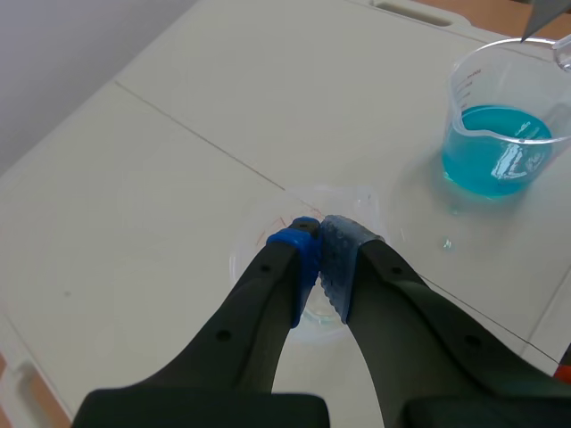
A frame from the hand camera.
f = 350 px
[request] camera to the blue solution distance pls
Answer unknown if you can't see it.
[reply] approx. 0.23 meters
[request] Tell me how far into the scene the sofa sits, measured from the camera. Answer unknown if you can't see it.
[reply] unknown
